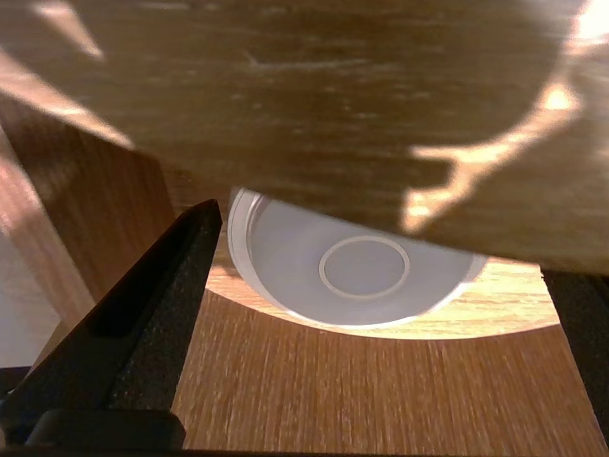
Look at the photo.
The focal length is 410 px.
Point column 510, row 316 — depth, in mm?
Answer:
Approximately 215 millimetres
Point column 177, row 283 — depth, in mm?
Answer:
Approximately 98 millimetres
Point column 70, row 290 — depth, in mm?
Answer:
Approximately 123 millimetres
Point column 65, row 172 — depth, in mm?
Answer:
Approximately 113 millimetres
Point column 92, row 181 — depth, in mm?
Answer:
Approximately 126 millimetres
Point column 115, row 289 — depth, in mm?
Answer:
Approximately 92 millimetres
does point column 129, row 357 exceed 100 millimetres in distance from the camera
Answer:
No
